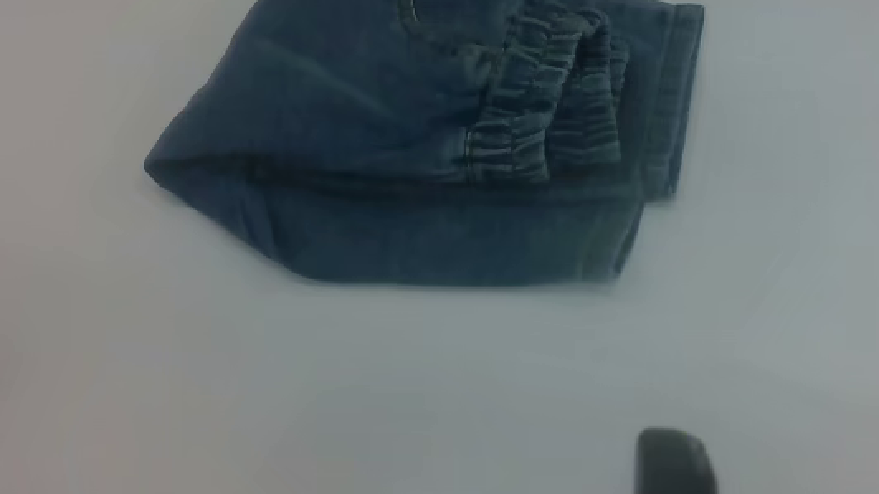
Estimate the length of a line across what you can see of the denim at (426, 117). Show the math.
Physical size ≈ 27.2 cm
Endpoints: (224, 56), (673, 193)
Apparent size = √((673 − 224)² + (193 − 56)²) = 469 px
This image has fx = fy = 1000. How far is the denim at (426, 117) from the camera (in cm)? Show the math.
Depth = focal length × physical size ÷ apparent size = 1000 × 27.2 ÷ 469 = 58.0 cm
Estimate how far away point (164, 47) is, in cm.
65.7
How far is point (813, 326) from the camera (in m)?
0.527
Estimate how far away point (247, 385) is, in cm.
50.2
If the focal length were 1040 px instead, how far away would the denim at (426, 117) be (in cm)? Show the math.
Depth = focal length × physical size ÷ apparent size = 1040 × 27.2 ÷ 469 = 60.3 cm
